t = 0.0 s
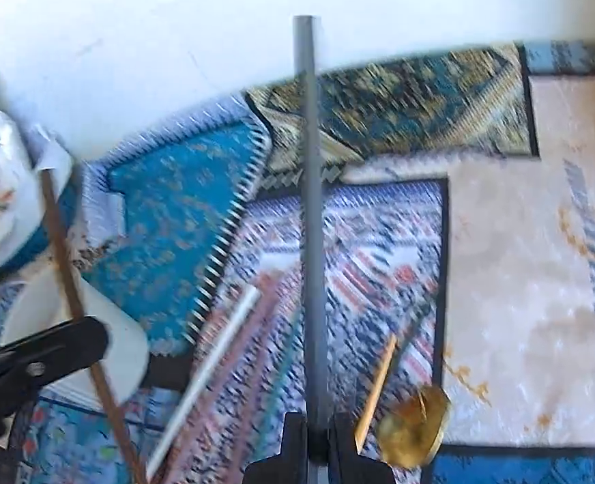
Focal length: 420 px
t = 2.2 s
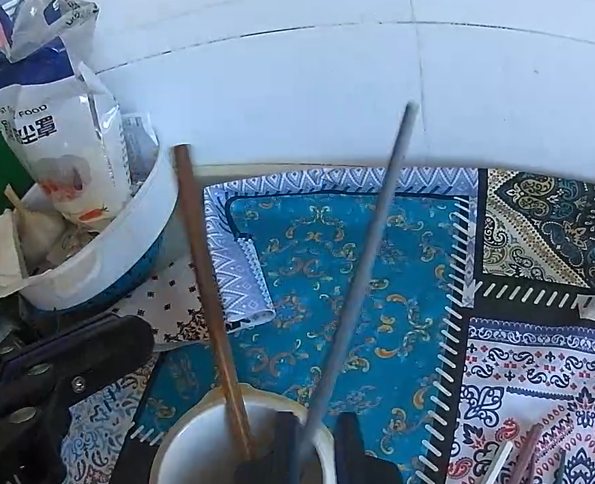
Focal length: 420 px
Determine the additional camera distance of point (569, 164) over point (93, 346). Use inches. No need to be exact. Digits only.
6
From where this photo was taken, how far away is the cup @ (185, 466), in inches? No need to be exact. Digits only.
7
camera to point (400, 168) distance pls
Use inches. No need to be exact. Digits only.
12
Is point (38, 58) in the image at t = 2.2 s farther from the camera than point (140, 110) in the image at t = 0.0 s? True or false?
False.
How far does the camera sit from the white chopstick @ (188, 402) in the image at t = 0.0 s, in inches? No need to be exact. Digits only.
10
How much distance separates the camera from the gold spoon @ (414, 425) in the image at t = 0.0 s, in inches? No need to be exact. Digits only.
8
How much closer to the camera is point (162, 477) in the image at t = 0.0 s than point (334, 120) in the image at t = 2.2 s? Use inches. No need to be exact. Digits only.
3
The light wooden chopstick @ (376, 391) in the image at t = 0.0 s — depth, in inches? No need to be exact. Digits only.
9
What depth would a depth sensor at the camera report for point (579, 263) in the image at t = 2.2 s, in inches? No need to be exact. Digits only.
11
